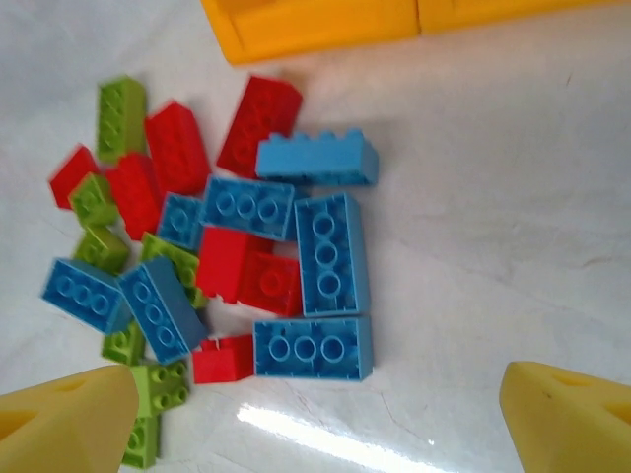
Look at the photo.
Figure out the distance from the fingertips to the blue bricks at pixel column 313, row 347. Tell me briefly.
It's 12.3 cm.
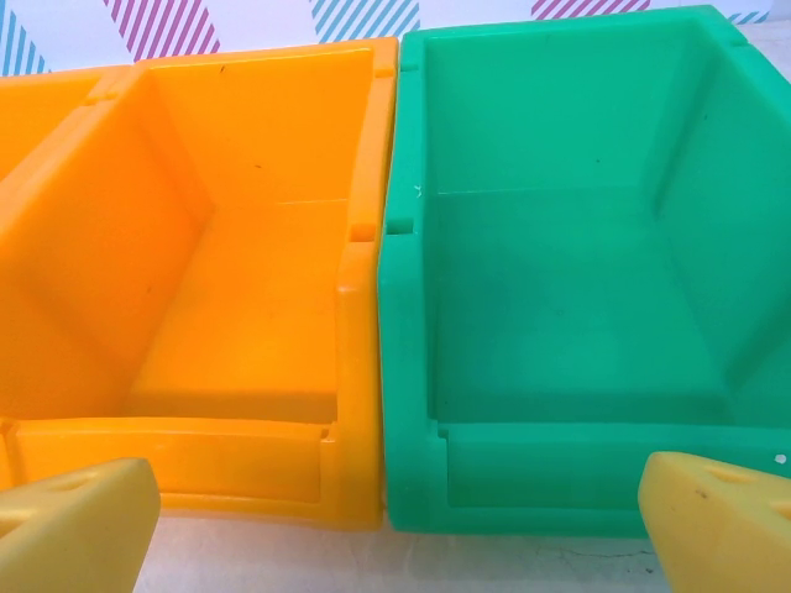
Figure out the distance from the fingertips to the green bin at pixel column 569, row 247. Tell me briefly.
It's 15.6 cm.
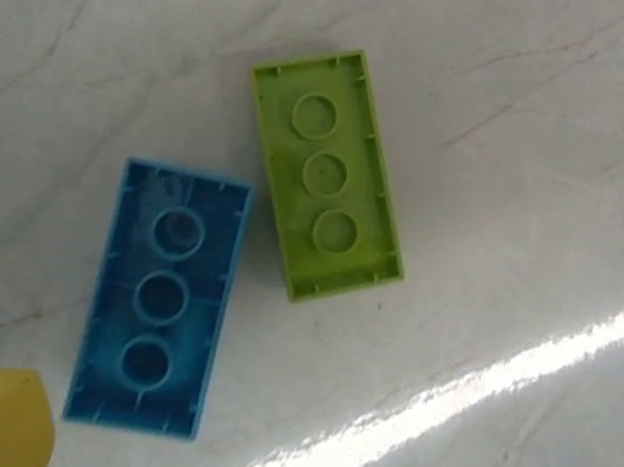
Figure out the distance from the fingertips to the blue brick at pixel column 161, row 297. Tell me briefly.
It's 9.0 cm.
